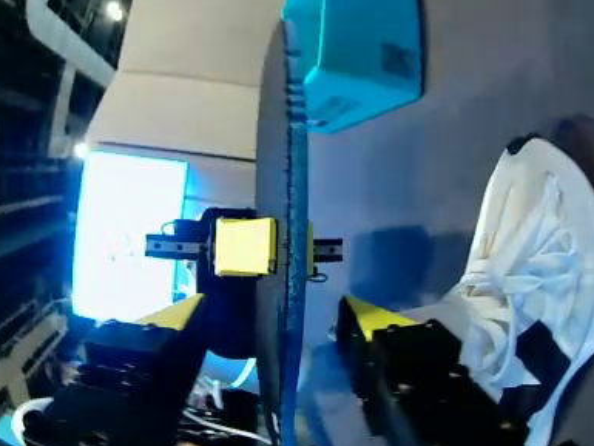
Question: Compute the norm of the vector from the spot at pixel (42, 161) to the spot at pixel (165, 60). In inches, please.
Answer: 169.8 in

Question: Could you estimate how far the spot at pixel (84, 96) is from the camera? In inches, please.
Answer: 191.2 in

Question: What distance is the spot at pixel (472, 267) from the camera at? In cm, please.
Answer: 19.0 cm

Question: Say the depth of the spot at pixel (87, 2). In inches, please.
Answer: 155.0 in

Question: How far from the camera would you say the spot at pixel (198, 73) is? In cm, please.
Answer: 202.2 cm

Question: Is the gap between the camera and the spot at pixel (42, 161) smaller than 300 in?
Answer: Yes

